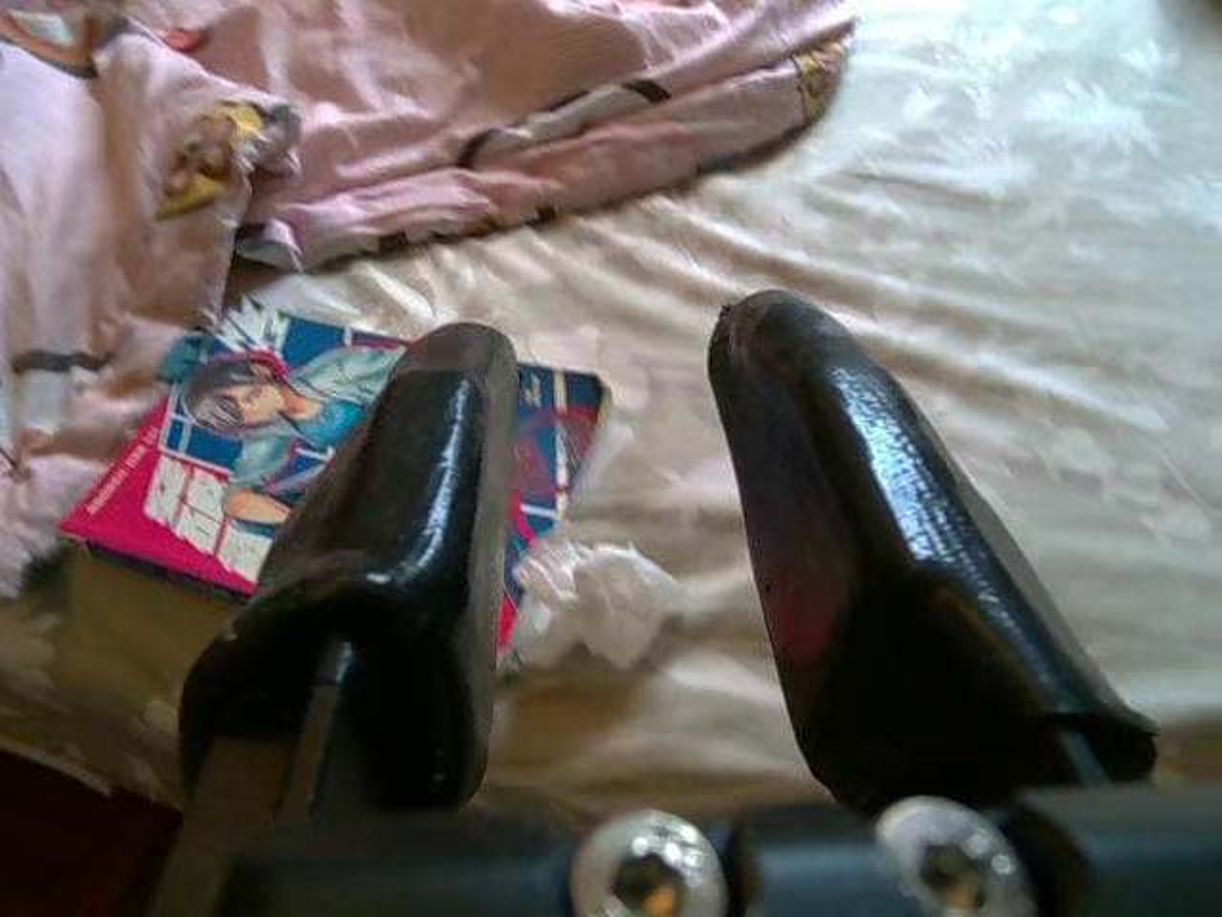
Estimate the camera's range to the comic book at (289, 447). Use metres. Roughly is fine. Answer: 0.36
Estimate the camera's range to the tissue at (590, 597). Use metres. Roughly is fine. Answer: 0.30
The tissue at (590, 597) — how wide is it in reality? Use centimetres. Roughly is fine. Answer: 6
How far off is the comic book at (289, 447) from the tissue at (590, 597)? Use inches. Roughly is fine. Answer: 6
